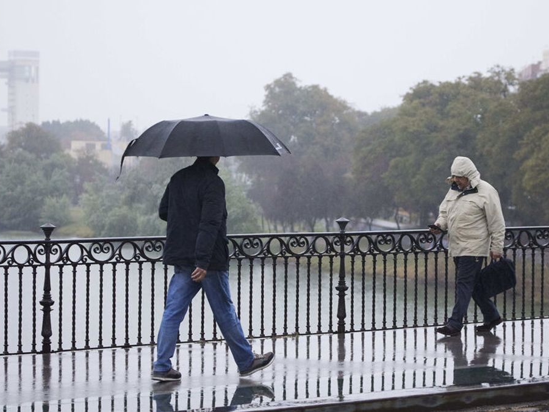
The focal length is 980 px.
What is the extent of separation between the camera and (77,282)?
48020 millimetres

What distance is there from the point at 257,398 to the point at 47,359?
2.39 metres

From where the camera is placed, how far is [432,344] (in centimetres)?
916

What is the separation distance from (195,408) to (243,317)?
96.3 feet

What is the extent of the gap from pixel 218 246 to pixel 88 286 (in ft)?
6.90

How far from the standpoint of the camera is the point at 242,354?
7666 millimetres

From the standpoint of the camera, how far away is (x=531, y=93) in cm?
5871

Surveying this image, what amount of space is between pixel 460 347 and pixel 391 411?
7.65ft

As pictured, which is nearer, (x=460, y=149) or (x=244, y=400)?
(x=244, y=400)

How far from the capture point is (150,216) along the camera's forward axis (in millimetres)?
73682

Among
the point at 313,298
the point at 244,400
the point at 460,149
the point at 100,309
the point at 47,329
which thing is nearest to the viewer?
the point at 244,400

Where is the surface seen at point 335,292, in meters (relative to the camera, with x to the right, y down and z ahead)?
(2.78, 3.94, 44.81)

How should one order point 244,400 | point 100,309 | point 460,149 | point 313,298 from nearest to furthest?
point 244,400 → point 100,309 → point 313,298 → point 460,149

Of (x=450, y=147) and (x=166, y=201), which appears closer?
(x=166, y=201)

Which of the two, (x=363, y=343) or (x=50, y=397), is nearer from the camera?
(x=50, y=397)

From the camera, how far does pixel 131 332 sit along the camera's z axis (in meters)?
33.1

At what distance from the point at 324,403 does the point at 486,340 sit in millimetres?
3175

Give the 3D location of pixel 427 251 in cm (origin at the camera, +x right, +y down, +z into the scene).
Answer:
(165, 49, 1046)

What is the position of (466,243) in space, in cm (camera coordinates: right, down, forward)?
(184, 36, 928)

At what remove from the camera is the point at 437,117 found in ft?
239

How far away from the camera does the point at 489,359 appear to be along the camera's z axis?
8362 mm

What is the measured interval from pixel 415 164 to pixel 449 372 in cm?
6482

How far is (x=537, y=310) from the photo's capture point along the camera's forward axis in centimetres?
3757
